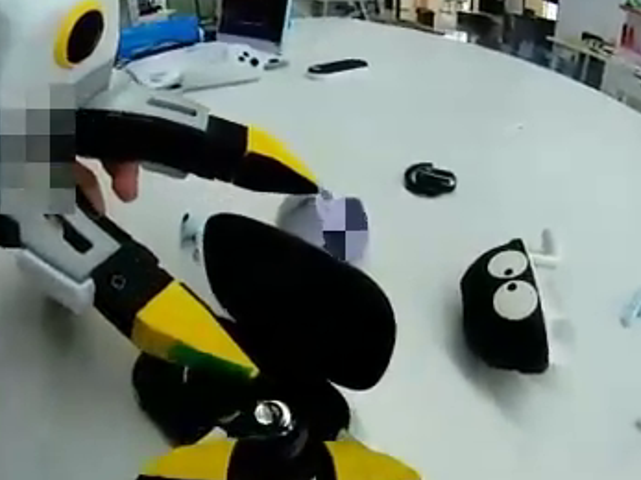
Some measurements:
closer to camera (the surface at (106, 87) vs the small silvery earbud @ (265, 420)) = The small silvery earbud @ (265, 420)
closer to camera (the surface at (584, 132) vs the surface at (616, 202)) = The surface at (616, 202)
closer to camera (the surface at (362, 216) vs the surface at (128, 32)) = The surface at (362, 216)
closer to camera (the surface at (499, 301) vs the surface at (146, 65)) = The surface at (499, 301)
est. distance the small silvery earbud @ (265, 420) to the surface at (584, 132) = 57.3 centimeters
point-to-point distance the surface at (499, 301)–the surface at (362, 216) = 9.9 centimeters
